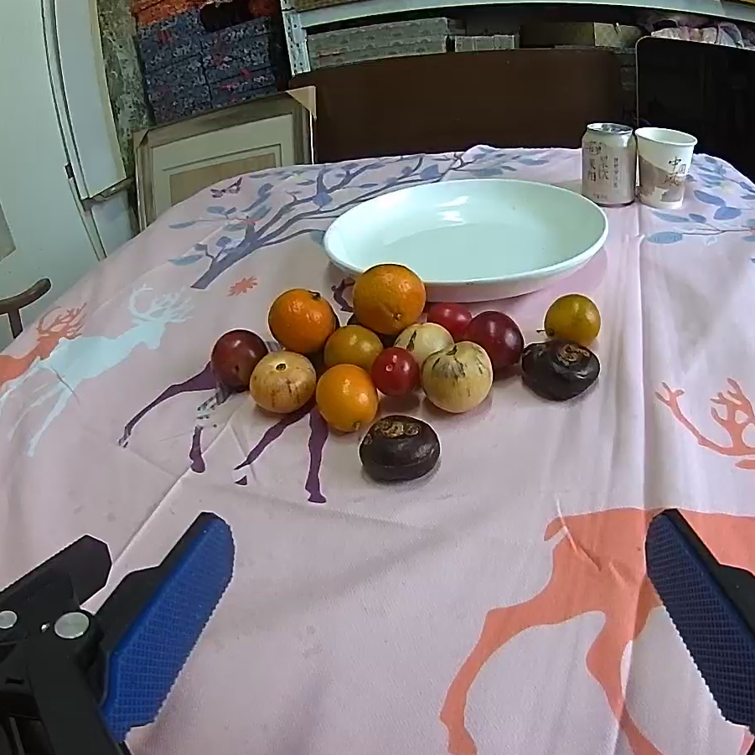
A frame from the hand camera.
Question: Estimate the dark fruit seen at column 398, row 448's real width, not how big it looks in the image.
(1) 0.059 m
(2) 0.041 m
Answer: 2

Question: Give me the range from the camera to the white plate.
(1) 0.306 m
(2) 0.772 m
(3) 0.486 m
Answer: 3

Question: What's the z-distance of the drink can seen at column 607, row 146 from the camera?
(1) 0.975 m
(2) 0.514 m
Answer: 2

